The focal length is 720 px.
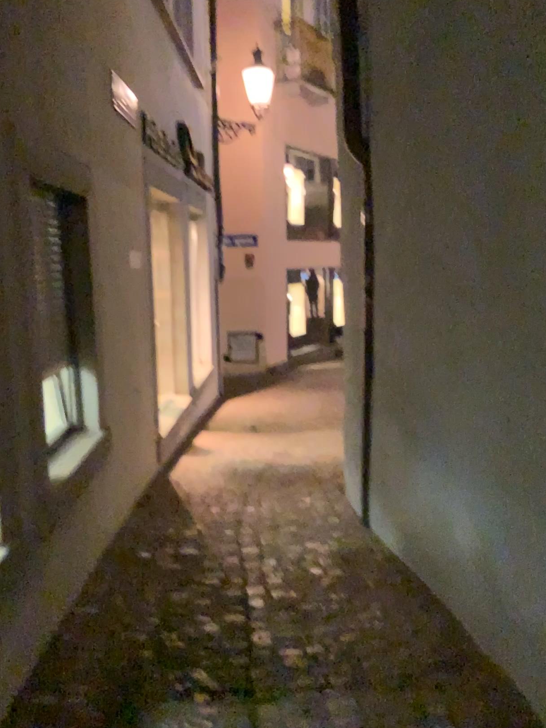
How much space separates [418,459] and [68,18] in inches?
97.6

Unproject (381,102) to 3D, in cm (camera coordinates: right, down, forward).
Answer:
(51, -122, 335)

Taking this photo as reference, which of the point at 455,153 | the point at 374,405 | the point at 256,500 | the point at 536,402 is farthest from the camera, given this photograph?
the point at 256,500

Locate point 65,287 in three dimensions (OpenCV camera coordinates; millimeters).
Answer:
(-936, -343, 3258)

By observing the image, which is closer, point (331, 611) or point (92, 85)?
point (331, 611)

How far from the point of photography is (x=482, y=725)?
2.18m

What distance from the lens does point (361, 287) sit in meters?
4.16

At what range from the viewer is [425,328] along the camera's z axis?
3.15 metres

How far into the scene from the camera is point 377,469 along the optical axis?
400 cm

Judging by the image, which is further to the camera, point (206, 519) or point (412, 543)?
point (206, 519)

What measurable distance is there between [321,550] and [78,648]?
152 cm

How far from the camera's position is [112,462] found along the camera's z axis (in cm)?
375

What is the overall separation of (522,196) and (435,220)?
766mm

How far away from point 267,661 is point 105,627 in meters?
0.70

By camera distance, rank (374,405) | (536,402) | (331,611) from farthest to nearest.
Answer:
(374,405)
(331,611)
(536,402)

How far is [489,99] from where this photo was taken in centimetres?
234

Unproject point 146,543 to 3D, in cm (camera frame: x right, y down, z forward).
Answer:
(-70, 99, 396)

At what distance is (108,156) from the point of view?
3.79m

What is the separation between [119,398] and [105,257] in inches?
29.8

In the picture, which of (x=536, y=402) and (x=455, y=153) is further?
(x=455, y=153)

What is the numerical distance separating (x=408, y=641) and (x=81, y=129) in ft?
8.55

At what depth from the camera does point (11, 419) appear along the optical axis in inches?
88.0

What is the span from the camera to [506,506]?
2403mm
